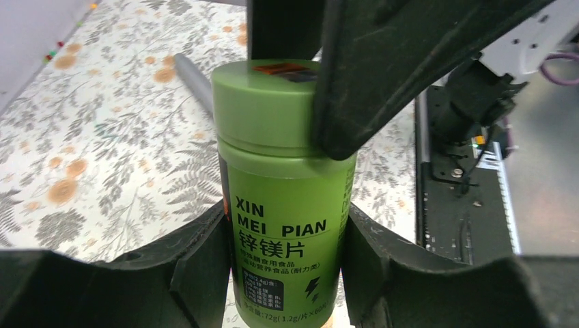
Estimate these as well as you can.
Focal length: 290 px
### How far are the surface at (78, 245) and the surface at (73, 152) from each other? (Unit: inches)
Around 6.4 inches.

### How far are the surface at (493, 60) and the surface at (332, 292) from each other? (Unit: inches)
Around 14.8 inches.

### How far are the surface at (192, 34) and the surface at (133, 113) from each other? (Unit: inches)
Around 8.9 inches.

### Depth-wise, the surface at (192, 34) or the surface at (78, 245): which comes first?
The surface at (78, 245) is closer to the camera.

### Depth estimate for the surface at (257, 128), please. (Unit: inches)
3.1 inches from the camera.

